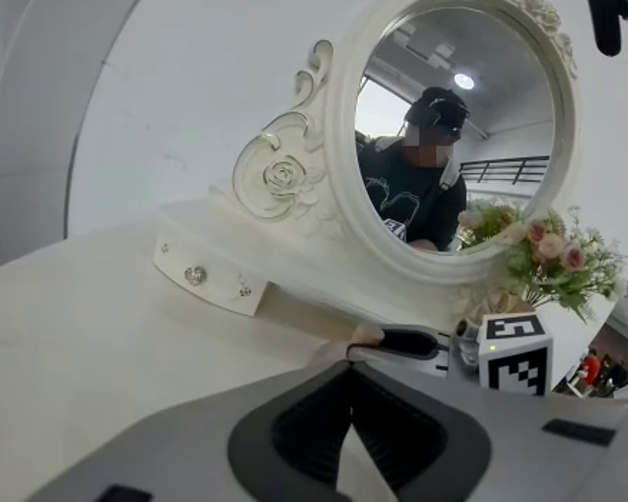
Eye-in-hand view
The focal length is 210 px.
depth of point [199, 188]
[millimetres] 361 millimetres
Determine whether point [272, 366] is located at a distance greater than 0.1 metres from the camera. yes
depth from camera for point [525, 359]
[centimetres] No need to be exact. 11 centimetres
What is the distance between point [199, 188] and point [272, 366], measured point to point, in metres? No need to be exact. 0.32 metres
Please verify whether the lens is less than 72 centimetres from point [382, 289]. yes
